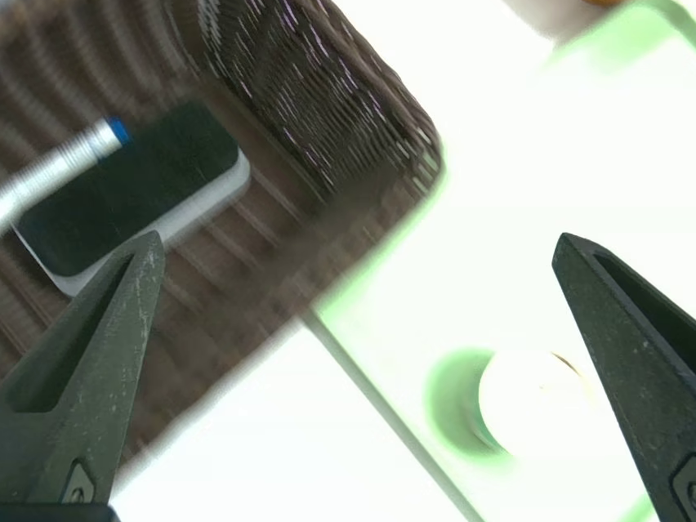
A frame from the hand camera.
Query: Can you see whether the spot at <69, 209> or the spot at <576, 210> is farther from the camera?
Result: The spot at <576, 210>.
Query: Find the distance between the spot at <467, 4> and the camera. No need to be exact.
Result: 42 cm.
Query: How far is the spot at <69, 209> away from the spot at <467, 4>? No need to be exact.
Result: 33 cm.
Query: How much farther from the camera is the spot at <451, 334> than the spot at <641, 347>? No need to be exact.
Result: 26 cm.
